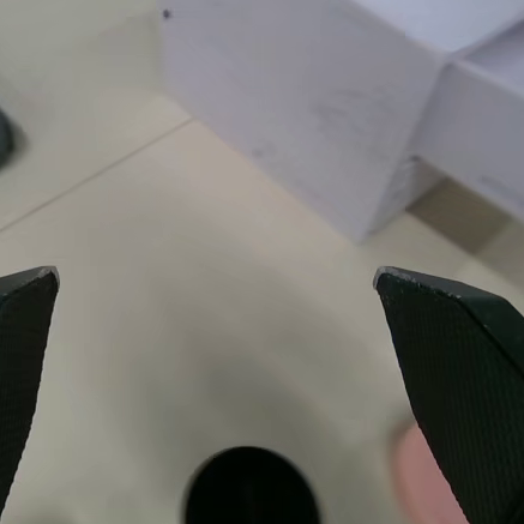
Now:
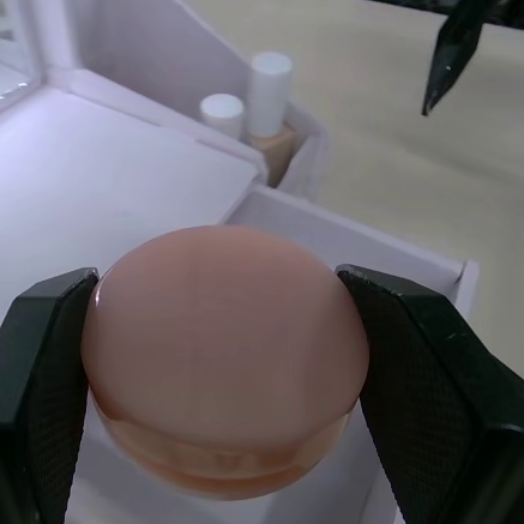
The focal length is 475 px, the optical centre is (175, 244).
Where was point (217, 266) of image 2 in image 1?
out of view
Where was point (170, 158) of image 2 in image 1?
out of view
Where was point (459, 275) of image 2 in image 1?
out of view
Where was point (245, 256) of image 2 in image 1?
out of view
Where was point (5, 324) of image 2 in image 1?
on the gripper
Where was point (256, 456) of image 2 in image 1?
out of view
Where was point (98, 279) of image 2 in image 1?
on the gripper
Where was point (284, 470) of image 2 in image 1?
on the gripper
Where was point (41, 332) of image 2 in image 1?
on the gripper
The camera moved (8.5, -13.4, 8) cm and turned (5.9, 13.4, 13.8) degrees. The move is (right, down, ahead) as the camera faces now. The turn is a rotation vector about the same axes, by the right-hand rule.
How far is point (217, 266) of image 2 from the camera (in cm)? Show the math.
Same point in image 1: out of view, so can't triangulate
Estimated depth ≈ 9.7 cm
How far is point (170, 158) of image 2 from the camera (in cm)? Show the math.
Same point in image 1: out of view, so can't triangulate
Estimated depth ≈ 21.8 cm
